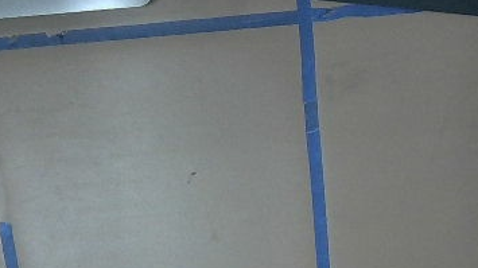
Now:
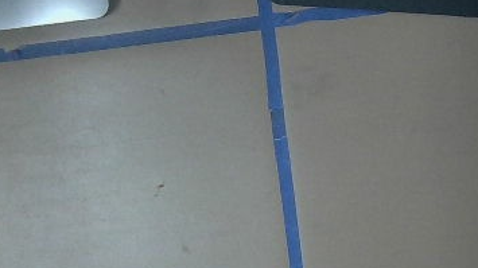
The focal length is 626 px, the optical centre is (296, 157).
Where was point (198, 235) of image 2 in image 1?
[227, 223]
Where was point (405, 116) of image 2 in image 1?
[436, 113]
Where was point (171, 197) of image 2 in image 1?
[203, 185]
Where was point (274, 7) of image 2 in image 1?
[312, 2]
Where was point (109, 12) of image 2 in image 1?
[152, 1]
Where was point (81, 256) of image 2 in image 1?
[111, 240]
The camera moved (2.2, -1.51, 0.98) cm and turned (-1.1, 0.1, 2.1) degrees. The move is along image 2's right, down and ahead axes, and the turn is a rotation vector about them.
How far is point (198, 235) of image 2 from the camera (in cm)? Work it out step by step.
Match in image 1: (227, 223)
Lens distortion: small
With the camera's turn undone = (227, 223) rotated by (1.1, -0.1, -2.1) degrees = (228, 213)
Shift in x = 228 − 198 = 30 px
Pixels from centre = 228 − 296 = -68 px
Depth = (focal length × move right − pixels from centre × move ahead) ÷ shift = (626 × 2.2 − (-68) × 0.98) ÷ 30 = (1377.2 − (-66.64)) ÷ 30 = 1443.84 ÷ 30 = 48.1 cm
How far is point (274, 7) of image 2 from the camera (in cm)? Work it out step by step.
Match in image 1: (312, 2)
Lens distortion: small
With the camera's turn undone = (312, 2) rotated by (1.1, -0.1, -2.1) degrees = (305, -11)
Shift in x = 305 − 274 = 31 px
Pixels from centre = 305 − 296 = 9 px
Depth = (focal length × move right − pixels from centre × move ahead) ÷ shift = (626 × 2.2 − 9 × 0.98) ÷ 31 = (1377.2 − 8.82) ÷ 31 = 1368.38 ÷ 31 = 44.1 cm
